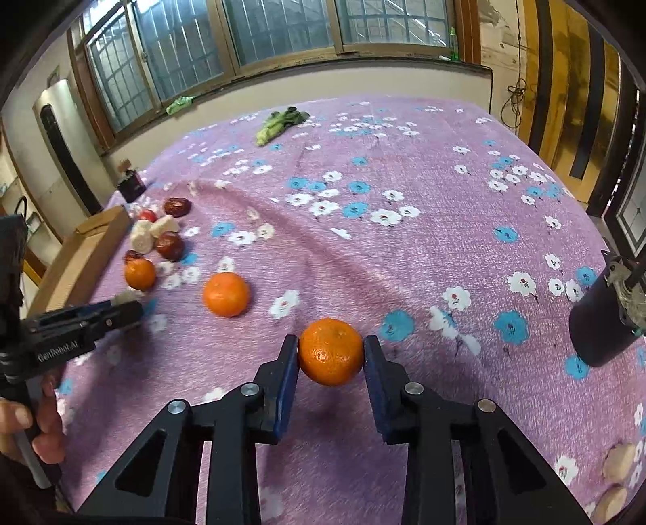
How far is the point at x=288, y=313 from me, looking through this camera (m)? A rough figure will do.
0.16
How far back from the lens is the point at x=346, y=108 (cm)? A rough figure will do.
46
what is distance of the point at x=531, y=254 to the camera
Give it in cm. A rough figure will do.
16
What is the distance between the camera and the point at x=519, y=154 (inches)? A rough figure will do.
10
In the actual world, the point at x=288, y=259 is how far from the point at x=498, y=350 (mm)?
166
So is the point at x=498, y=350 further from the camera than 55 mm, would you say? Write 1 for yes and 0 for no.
1
